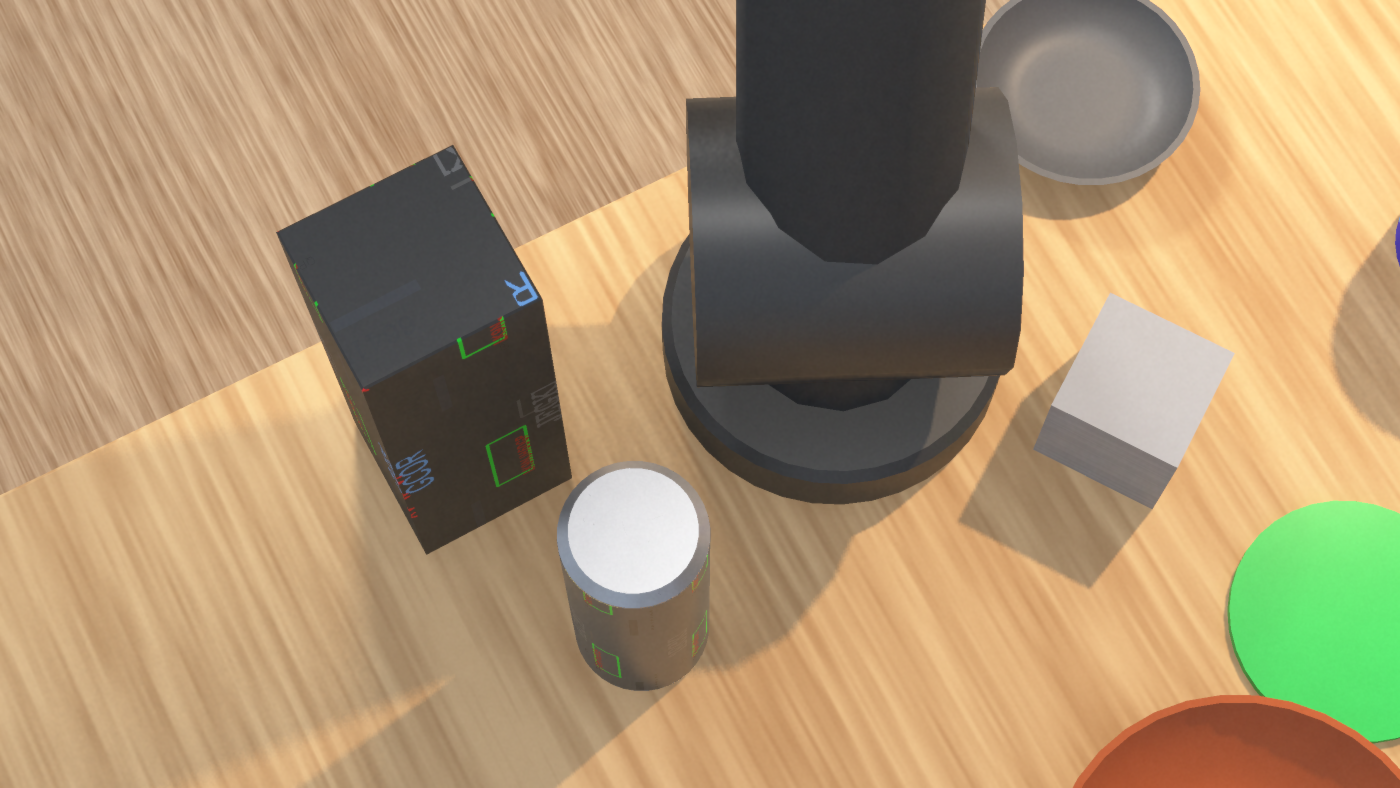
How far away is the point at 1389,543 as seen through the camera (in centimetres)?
94.5

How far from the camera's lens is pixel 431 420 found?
32.35 inches

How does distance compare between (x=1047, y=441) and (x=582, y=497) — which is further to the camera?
(x=1047, y=441)

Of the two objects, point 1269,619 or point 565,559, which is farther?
point 1269,619

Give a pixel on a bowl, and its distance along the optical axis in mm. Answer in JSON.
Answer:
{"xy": [1091, 85], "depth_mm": 1015}

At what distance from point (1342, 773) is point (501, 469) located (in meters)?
0.341

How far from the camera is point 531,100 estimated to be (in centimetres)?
178.2

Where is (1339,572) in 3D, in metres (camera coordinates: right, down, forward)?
(0.255, 0.071, 0.941)

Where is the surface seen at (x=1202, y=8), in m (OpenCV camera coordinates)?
(0.220, -0.168, 1.032)

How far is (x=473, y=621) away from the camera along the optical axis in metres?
0.938

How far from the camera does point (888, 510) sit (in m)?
0.954

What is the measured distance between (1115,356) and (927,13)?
0.233 meters

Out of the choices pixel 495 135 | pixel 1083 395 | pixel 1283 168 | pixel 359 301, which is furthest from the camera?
pixel 495 135

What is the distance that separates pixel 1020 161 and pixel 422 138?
0.863 m

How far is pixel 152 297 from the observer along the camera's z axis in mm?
1727

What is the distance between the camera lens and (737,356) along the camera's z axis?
2.767 ft

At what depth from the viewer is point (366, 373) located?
76.9 cm

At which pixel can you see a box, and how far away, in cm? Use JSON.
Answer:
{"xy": [435, 345], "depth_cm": 77.2}
